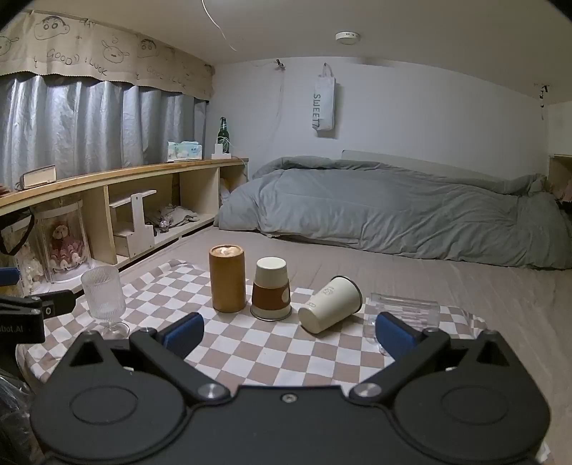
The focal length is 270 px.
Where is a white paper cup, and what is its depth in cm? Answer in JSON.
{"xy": [338, 299], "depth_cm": 46.4}
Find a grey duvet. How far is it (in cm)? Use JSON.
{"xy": [366, 205], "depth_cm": 112.9}
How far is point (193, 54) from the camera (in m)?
1.150
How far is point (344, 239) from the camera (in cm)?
111.4
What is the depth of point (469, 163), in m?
1.224
